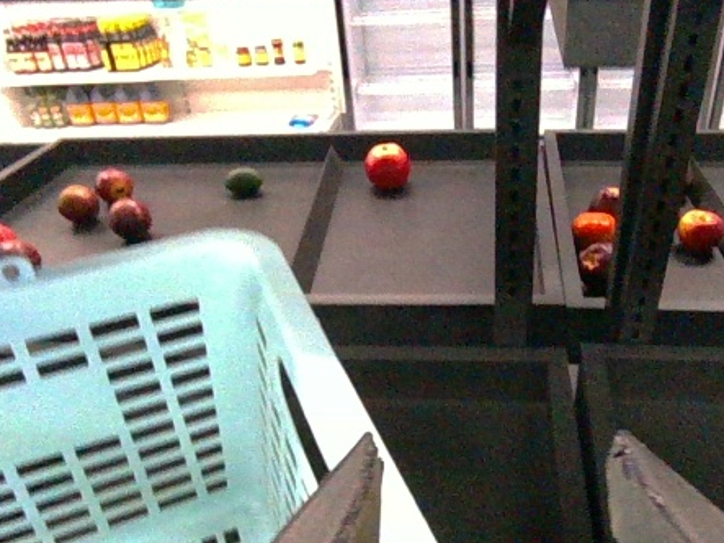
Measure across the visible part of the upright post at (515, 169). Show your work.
Physical size ≈ 4.3 cm
Edges: (496, 169), (536, 169)
Size in the image = 536 - 496 = 40 px
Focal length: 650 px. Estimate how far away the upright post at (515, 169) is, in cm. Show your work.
Distance from the camera = focal length · physical size / size in the image = 650 · 4.3 / 40 = 69.9 cm
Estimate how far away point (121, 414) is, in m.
0.367
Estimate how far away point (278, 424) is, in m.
0.343
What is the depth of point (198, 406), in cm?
38.6
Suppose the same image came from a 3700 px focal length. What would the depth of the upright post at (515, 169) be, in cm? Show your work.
Distance from the camera = focal length · physical size / size in the image = 3700 · 4.3 / 40 = 397.8 cm
